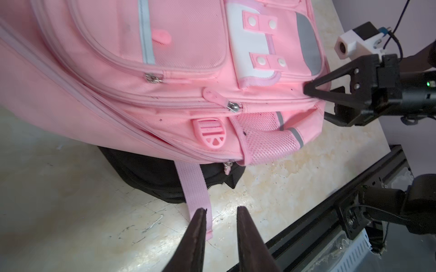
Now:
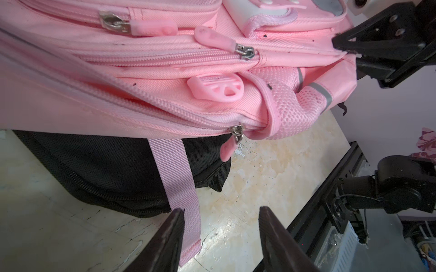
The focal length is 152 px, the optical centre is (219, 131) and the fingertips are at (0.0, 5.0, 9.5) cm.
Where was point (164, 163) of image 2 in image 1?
[184, 175]
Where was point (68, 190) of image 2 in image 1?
[119, 173]
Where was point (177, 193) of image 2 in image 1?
[192, 193]
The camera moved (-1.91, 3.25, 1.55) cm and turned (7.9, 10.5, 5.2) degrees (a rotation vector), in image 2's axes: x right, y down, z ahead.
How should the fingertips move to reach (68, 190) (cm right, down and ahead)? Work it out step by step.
Match in image 1: (119, 173)
Lens distortion: small
With the camera's turn undone = (119, 173) rotated by (-7.9, -10.5, -5.2) degrees = (71, 218)
Parallax in y = 218 - 190 = 28 px
Pixels from centre = 218 - 131 = 87 px
Depth = (focal length * move down - pixels from centre * move ahead) / parallax = (152 * 3.25 - 87 * 1.55) / 28 = (494 - 134.85) / 28 = 359.15 / 28 = 12.8 cm
Right of the camera ≈ -12.7 cm
Down from the camera ≈ 4.6 cm
Offset = (right, down, depth) - fingertips = (-12.7, 4.6, 12.8) - (0.0, 5.0, 9.5) = (-12.7, -0.4, 3.3) cm
Is that point where the fingertips would close? no
